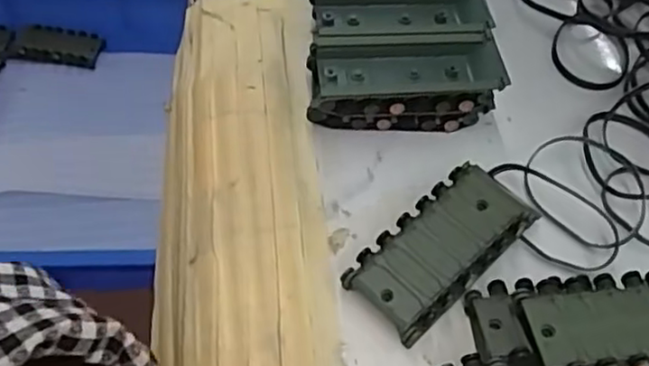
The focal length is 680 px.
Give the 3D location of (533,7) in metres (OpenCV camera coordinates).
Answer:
(0.140, -0.117, 0.439)

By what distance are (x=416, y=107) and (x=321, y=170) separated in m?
0.059

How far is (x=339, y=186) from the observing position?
13.53 inches

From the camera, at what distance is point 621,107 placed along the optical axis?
0.374 metres

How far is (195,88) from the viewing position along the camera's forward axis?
1.229ft

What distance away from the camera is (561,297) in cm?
27.8

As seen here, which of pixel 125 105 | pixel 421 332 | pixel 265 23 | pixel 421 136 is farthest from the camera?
pixel 125 105

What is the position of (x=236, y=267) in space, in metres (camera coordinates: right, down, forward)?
(-0.038, 0.037, 0.305)

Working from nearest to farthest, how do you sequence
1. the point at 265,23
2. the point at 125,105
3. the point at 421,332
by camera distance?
the point at 421,332 < the point at 265,23 < the point at 125,105

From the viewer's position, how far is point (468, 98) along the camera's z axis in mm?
346

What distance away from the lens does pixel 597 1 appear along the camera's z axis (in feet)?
1.456

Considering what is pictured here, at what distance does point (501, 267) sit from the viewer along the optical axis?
1.032ft

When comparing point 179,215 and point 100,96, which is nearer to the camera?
point 179,215

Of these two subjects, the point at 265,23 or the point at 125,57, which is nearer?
the point at 265,23

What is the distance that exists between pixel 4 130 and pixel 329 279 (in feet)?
1.757

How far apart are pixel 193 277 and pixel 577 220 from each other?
186mm

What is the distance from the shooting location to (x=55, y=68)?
0.771 metres

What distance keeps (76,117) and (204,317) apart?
49.4 cm

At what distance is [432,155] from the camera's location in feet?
1.159

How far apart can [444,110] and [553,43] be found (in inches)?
4.62

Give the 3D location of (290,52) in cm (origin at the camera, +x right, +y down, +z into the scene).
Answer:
(-2.0, -7.5, 39.2)

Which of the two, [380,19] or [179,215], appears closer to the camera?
[179,215]

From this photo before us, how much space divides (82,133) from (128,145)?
49 millimetres
